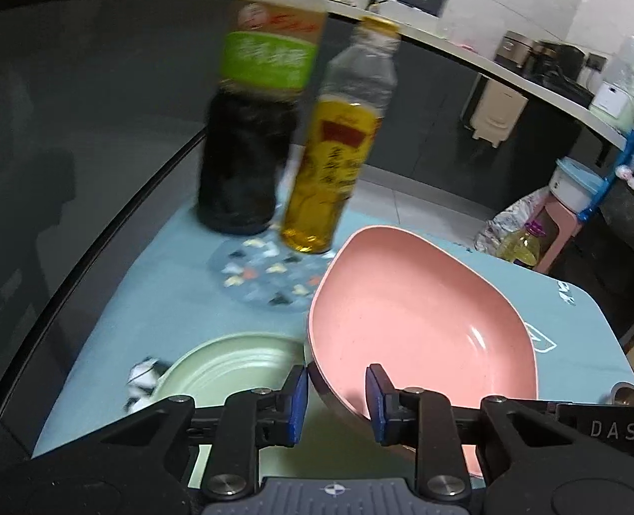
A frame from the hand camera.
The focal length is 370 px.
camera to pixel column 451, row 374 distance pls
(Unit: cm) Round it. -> 20cm
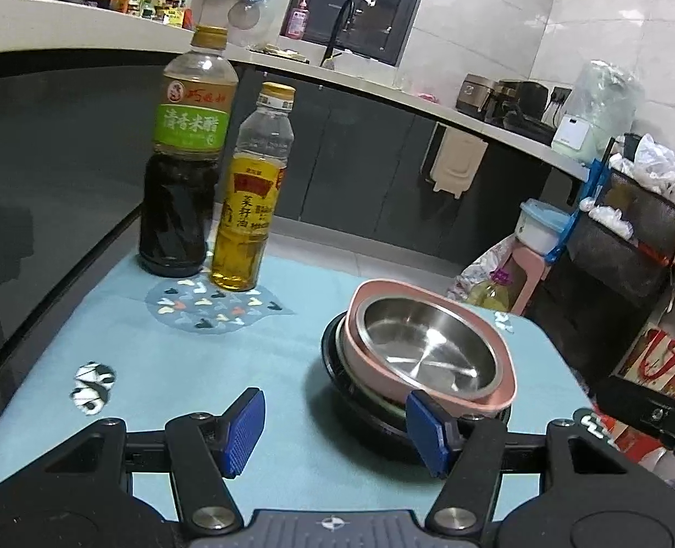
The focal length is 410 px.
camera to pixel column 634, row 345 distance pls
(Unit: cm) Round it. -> 105cm
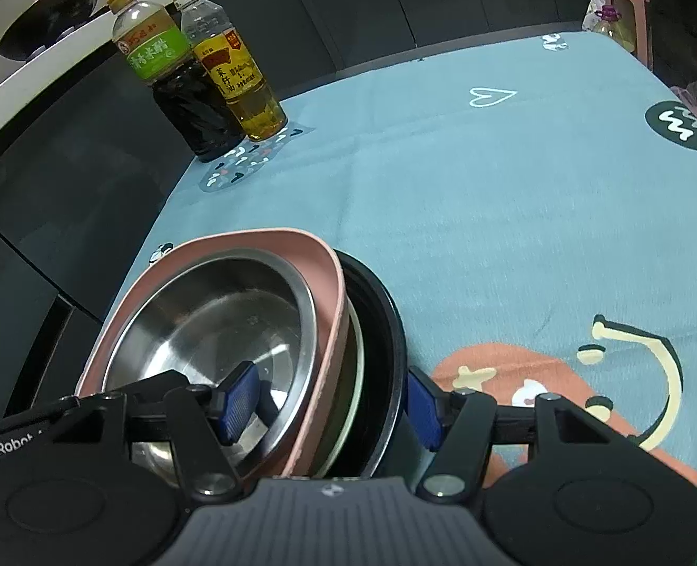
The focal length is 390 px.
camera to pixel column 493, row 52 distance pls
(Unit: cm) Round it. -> 39cm
